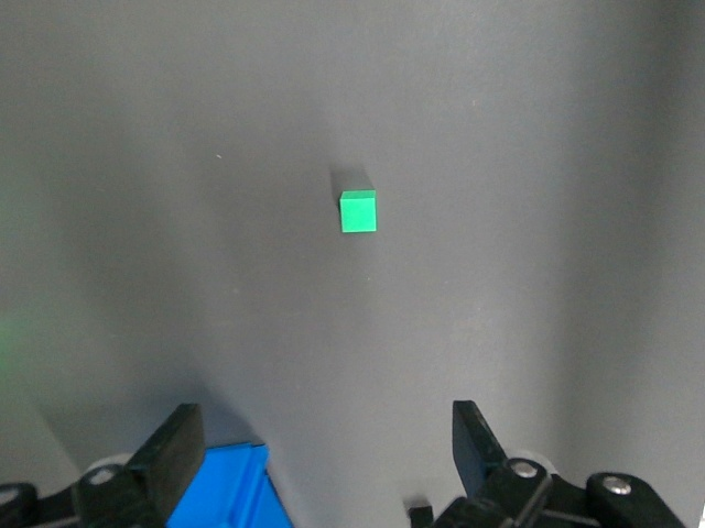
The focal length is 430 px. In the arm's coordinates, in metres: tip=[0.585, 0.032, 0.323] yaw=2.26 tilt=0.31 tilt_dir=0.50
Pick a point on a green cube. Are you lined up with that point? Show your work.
Green cube: pixel (358, 204)
Spot straight below the gripper: (361, 218)
Error right in the picture ≈ -0.002 m
Error up in the picture ≈ 0.015 m
Picture right, in the arm's axes = (cos(yaw), sin(yaw)) = (cos(2.26), sin(2.26)) = (-0.636, 0.772)
Picture up, in the arm's axes = (-sin(yaw), cos(yaw)) = (-0.772, -0.636)
Move = error right * picture right + error up * picture up = -0.002 * (-0.636, 0.772) + 0.015 * (-0.772, -0.636) = (-0.010, -0.011) m
Goal = tip + move = (0.585, 0.032) + (-0.010, -0.011) = (0.575, 0.021) m
Distance to move = sqrt((-0.010)^2 + (-0.011)^2) = 0.015 m
Lined up (within 0.02 m)? 0.015 < 0.02, so yes
